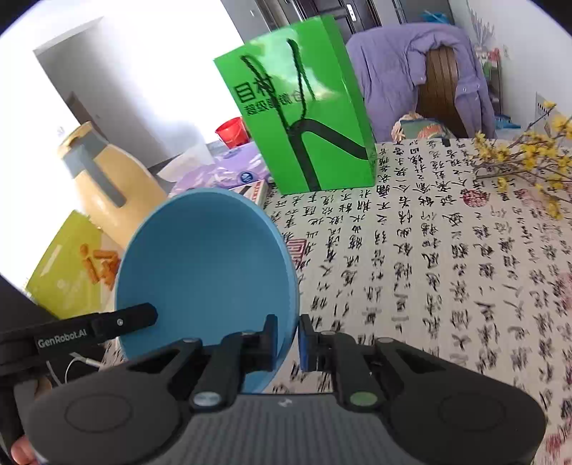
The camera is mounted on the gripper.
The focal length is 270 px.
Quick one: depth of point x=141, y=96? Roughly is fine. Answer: 239 cm
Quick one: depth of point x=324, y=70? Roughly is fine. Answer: 26 cm
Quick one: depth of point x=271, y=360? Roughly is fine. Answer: 9 cm
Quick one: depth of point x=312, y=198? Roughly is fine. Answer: 42 cm
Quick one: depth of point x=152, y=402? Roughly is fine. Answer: 5 cm
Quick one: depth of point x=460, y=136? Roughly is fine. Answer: 72 cm
